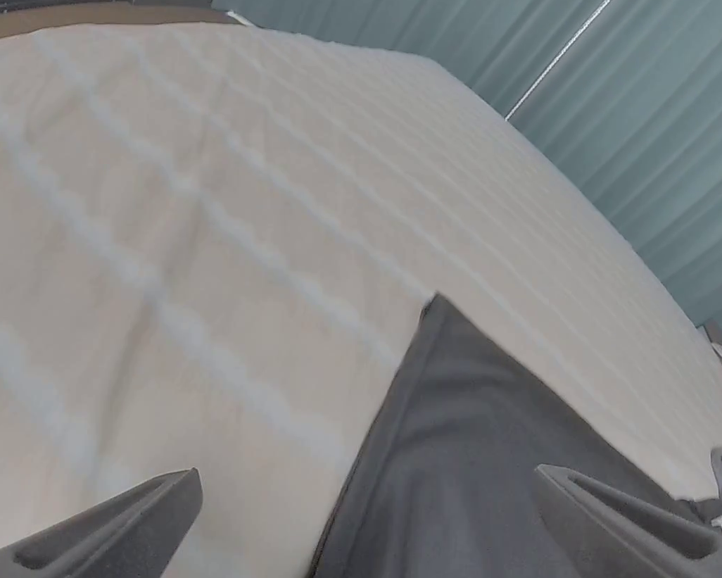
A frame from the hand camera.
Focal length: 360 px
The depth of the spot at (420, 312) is 0.27 meters.
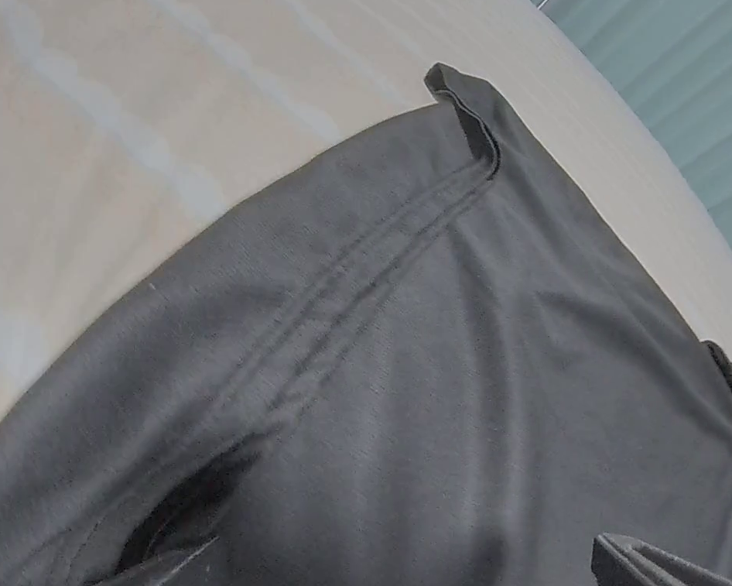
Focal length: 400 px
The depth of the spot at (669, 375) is 0.25 meters.
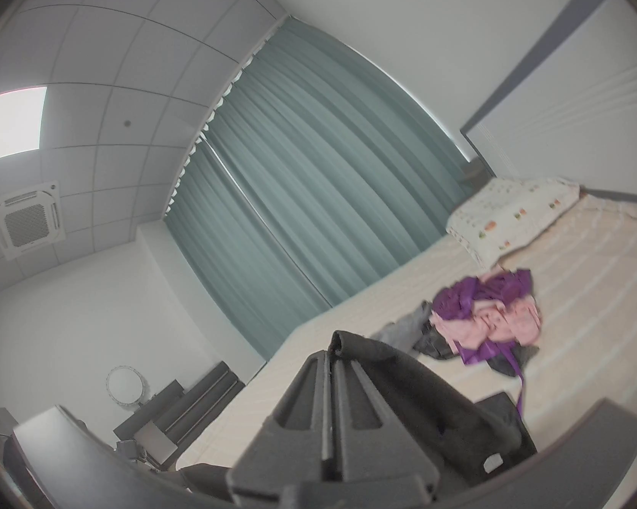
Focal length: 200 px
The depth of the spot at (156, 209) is 2.46 meters.
